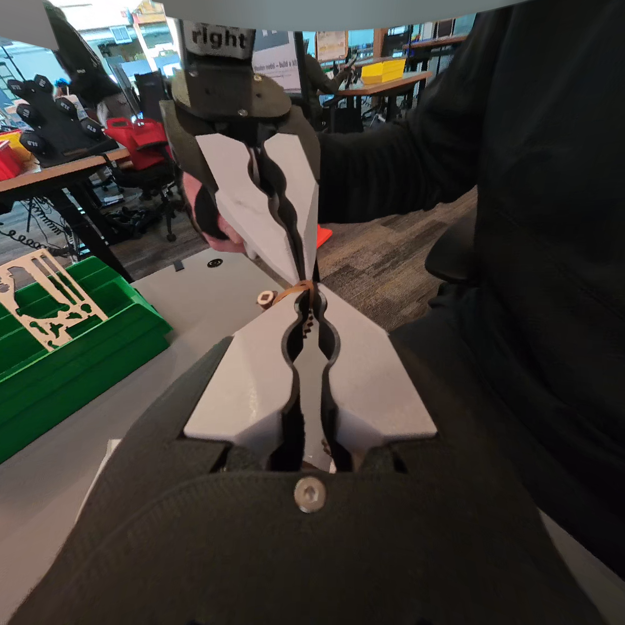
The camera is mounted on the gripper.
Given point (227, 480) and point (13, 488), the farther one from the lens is point (13, 488).
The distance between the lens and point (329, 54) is 2586 millimeters.
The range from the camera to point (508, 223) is 247 millimeters.
